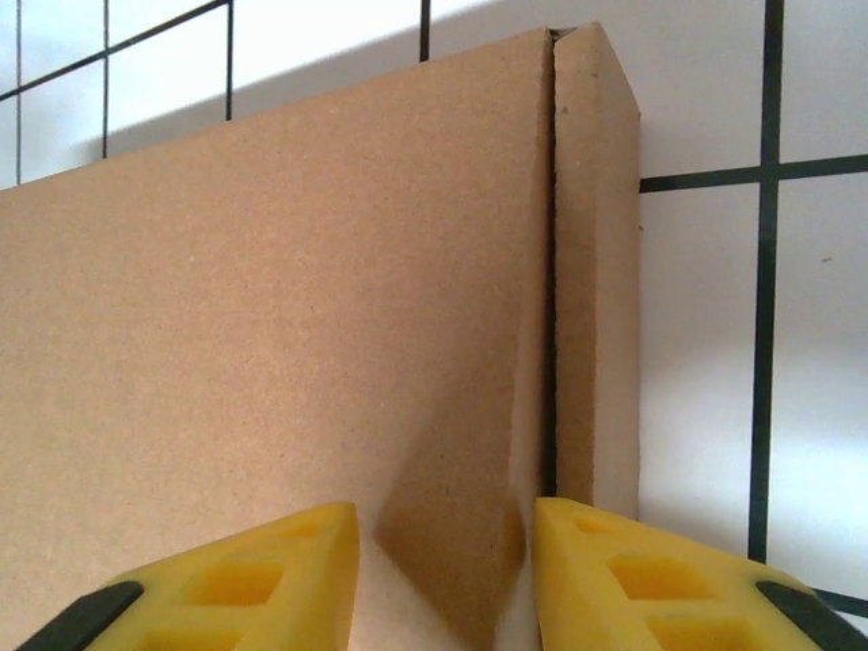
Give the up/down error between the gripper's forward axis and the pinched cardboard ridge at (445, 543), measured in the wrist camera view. 0.001 meters down.
